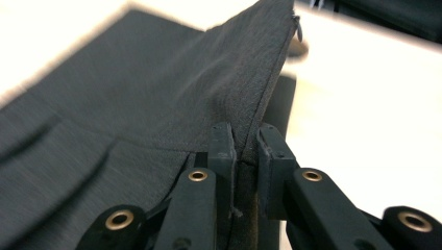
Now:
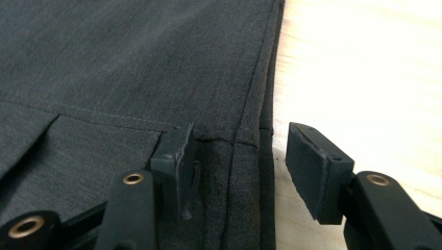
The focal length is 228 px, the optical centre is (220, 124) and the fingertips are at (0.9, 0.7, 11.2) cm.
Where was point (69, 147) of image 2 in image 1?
[121, 165]
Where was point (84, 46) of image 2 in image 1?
[147, 94]
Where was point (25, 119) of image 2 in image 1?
[95, 143]
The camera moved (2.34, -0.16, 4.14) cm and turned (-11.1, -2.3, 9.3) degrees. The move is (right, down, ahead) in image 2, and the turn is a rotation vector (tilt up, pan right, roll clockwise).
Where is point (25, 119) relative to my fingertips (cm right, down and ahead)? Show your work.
Match in image 1: (95, 143)
Lens distortion: small
Without the rotation = (95, 143) rotated by (11.1, 2.3, -9.3) degrees = (108, 118)
Disparity in x = 108 - 25 = 83 px
Pixels from centre = 108 - 220 = -112 px
Depth = (focal length * move right - pixels from centre * move ahead) / disparity = (228 * 2.34 - (-112) * 4.14) / 83 = (533.52 - (-463.68)) / 83 = 997.2 / 83 = 12.0 cm
Right of the camera = (x - centre x) * depth / focal length = (25 - 220) * 12.0 / 228 = -10.3 cm
Down from the camera = (y - centre y) * depth / focal length = (119 - 124) * 12.0 / 228 = -0.3 cm
Offset = (right, down, depth) - fingertips = (-10.3, -0.3, 12.0) - (0.9, 0.7, 11.2) = (-11.2, -1.0, 0.8) cm
Would the fingertips close on that exact spot? no
